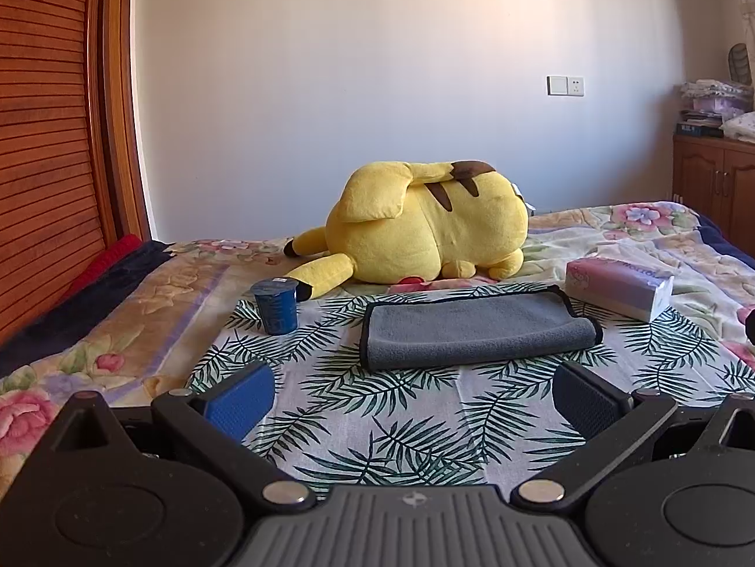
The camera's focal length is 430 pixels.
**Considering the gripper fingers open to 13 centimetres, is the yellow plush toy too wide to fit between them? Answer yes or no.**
Yes

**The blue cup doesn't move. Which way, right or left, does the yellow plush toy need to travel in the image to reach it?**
Left

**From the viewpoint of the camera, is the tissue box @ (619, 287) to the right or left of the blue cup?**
Right

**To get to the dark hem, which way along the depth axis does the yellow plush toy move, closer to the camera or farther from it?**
Closer

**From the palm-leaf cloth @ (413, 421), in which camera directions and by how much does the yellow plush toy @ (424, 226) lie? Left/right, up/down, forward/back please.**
Right by 1.7 centimetres; up by 21.2 centimetres; forward by 37.6 centimetres

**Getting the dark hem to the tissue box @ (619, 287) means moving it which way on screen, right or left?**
Right

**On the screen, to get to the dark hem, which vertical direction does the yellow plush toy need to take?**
Down

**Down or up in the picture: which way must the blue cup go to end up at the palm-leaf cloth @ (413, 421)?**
Down

